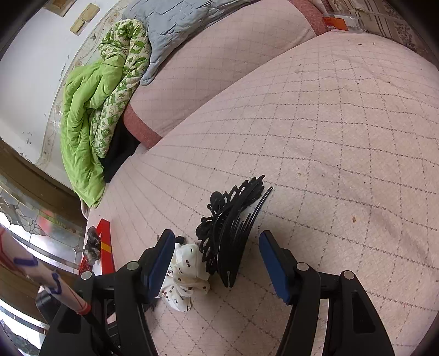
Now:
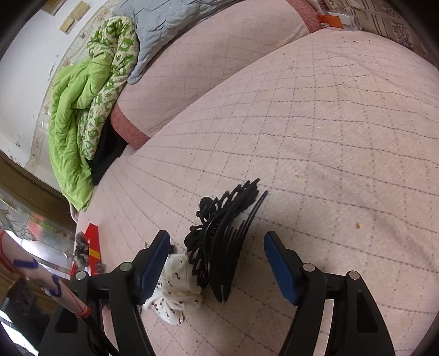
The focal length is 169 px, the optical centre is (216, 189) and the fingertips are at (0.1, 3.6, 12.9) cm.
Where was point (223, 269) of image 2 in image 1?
[230, 258]
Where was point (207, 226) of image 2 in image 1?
[217, 218]
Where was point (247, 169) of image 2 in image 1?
[254, 167]
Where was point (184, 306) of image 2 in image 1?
[192, 293]
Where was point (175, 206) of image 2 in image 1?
[187, 201]
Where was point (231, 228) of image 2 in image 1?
[238, 219]
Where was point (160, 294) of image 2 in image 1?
[170, 282]
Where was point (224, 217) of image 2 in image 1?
[231, 210]
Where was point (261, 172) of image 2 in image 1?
[267, 170]
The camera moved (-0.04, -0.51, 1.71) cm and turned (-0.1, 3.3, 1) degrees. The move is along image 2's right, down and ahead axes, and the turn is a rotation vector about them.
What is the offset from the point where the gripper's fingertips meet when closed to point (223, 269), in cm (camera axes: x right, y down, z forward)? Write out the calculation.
Same point in image 1: (230, 258)
Lens distortion: too large to triangulate
Depth ≈ 13.4 cm
Right of the camera ≈ 0.6 cm
Down from the camera ≈ 6.9 cm
Offset = (right, down, depth) − fingertips = (0.6, 6.9, 13.4) − (0.1, 3.6, 12.9) = (0.5, 3.3, 0.5) cm
Would closing now pinch that exact spot? no
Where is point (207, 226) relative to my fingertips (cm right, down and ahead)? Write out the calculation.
Same point in image 1: (217, 218)
Lens distortion: small
Without the rotation = (217, 218) rotated by (0.1, -3.3, -1) degrees = (208, 218)
Parallax in y = 218 − 226 = -8 px, too small to triangulate
Depth ≈ 14.8 cm
Right of the camera = (x − centre x) × depth ÷ focal length = (207 − 216) × 14.8 ÷ 169 = -0.8 cm
Down from the camera = (y − centre y) × depth ÷ focal length = (226 − 189) × 14.8 ÷ 169 = 3.2 cm
Offset = (right, down, depth) − fingertips = (-0.8, 3.2, 14.8) − (0.1, 3.6, 12.9) = (-0.9, -0.4, 1.9) cm
Would closing now pinch that exact spot? no
